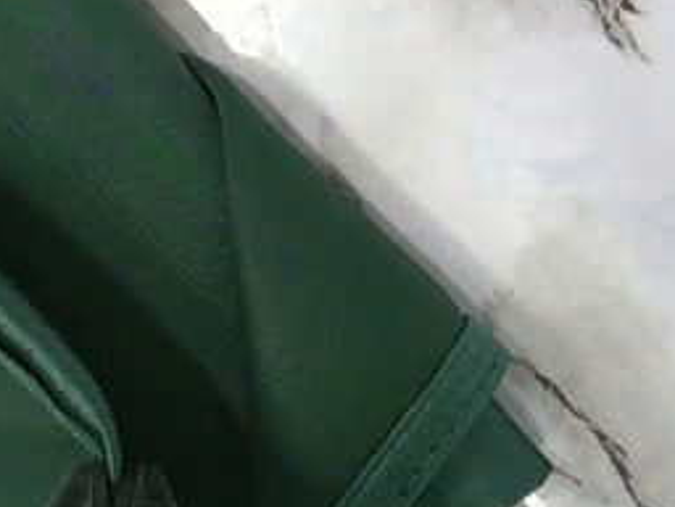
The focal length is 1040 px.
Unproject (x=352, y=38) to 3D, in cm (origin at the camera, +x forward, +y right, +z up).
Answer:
(15.5, 0.2, 3.1)

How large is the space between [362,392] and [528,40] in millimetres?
54

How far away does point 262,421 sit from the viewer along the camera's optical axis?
15.9cm

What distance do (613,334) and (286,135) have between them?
0.183 ft

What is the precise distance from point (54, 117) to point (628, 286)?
0.089 metres

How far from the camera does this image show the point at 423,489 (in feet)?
0.516

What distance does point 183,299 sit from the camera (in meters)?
0.162

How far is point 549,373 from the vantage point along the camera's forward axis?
160 mm

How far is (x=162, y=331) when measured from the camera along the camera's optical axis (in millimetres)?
164

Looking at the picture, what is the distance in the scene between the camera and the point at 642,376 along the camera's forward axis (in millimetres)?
157

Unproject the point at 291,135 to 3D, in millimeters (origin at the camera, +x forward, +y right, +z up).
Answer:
(161, -7, 18)

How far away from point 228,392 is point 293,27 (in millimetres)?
56

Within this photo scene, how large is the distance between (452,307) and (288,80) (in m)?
0.042

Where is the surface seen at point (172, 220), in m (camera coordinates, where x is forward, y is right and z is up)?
(0.160, -0.026, 0.005)

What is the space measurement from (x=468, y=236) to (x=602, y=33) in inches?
1.28

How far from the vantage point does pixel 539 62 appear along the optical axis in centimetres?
14.9

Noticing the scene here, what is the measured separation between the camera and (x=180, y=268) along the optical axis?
16.2cm

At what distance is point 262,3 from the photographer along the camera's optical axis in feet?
0.513
